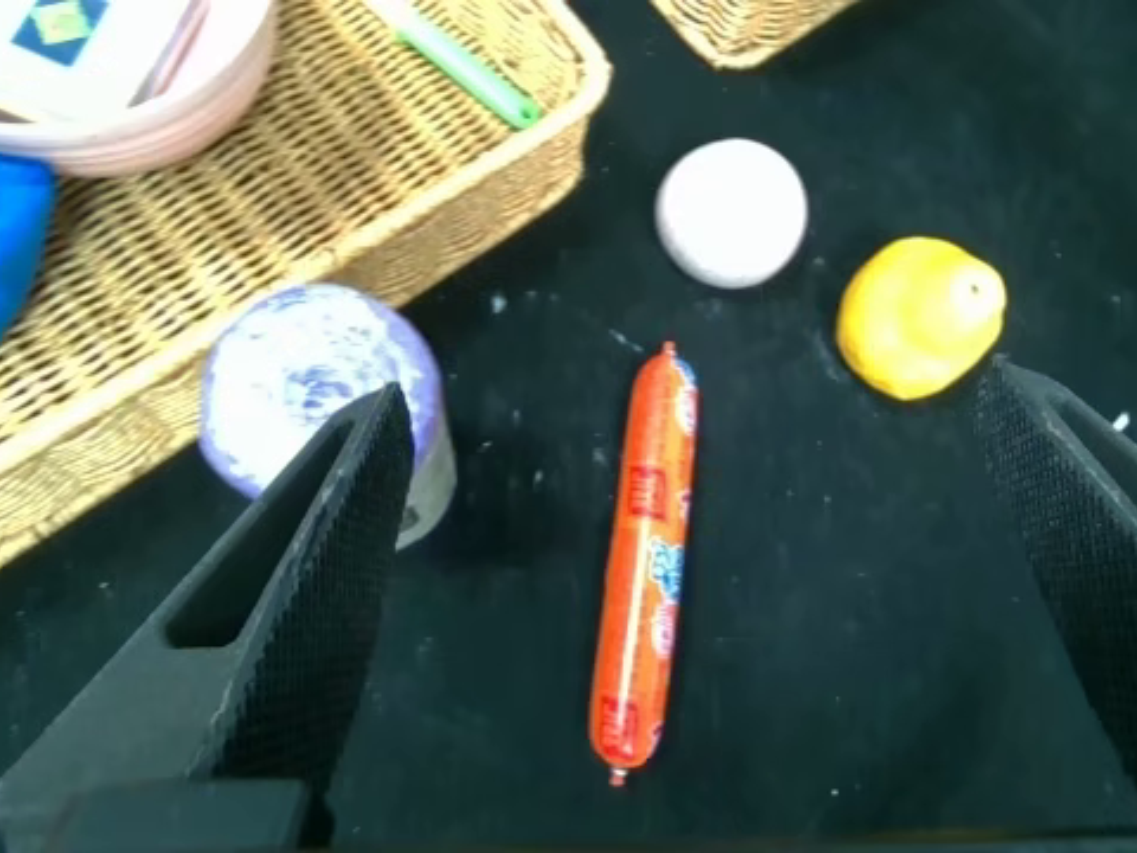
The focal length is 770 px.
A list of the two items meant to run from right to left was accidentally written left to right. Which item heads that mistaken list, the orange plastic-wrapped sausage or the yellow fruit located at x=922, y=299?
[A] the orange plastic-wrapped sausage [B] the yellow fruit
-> [A] the orange plastic-wrapped sausage
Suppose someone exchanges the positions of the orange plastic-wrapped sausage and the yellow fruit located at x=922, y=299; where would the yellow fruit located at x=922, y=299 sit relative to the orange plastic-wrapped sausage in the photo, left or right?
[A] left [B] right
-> [A] left
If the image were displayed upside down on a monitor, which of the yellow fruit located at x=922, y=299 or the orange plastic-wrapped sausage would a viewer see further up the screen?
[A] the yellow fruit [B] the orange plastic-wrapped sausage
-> [B] the orange plastic-wrapped sausage
